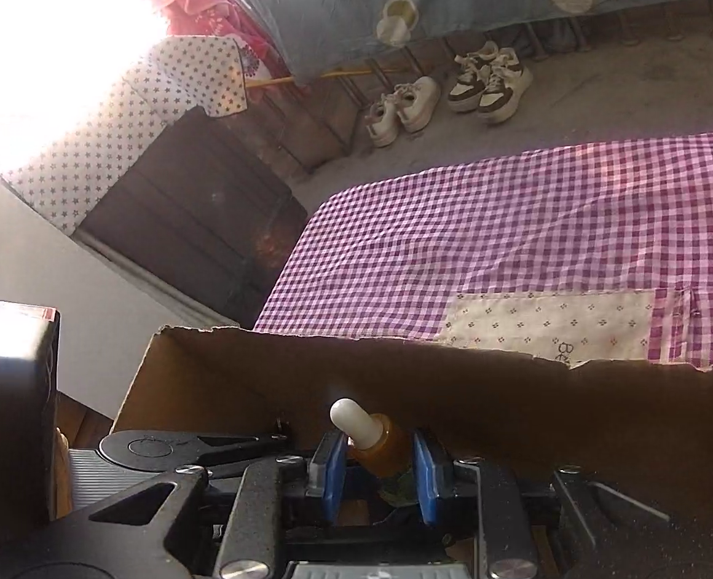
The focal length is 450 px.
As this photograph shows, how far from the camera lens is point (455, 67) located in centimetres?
133.7

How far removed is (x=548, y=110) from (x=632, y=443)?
3.787 feet

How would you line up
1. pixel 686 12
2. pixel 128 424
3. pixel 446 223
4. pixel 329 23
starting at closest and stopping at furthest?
1. pixel 128 424
2. pixel 446 223
3. pixel 686 12
4. pixel 329 23

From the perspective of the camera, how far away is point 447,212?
0.335m

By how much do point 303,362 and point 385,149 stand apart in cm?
131.7

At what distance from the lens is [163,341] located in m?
0.254

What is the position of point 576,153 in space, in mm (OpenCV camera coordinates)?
(149, -96, 281)

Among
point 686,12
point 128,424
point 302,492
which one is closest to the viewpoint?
point 302,492

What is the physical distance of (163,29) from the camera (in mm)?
1338

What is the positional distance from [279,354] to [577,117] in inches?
42.45

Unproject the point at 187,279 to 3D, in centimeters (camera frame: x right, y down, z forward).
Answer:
(-42.1, -3.1, 109.5)

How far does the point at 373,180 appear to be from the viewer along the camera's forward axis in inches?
52.73

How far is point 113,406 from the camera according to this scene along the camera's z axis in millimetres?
861

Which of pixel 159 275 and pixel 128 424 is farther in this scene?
pixel 159 275

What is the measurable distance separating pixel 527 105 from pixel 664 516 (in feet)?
4.113

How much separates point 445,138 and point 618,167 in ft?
3.460

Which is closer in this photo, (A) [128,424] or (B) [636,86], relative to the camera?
(A) [128,424]

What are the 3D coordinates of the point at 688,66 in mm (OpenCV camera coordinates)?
(827, -596, 838)

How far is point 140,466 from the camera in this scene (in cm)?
14.1

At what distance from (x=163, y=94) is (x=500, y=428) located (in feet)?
3.562

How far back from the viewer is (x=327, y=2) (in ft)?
4.133

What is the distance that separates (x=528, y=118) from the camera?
3.549ft

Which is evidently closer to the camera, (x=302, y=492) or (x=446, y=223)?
(x=302, y=492)
